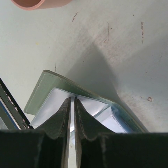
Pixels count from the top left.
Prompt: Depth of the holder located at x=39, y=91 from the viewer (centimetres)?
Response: Around 15.6 cm.

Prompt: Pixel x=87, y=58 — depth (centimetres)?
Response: I'd say 15.8 cm.

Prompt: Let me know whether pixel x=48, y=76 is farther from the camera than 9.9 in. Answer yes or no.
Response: No.

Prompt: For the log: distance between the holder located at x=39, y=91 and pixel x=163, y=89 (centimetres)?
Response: It comes to 11.5 cm.

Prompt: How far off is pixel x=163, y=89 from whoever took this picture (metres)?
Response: Close to 0.126 m.

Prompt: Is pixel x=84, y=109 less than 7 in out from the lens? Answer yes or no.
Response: Yes.

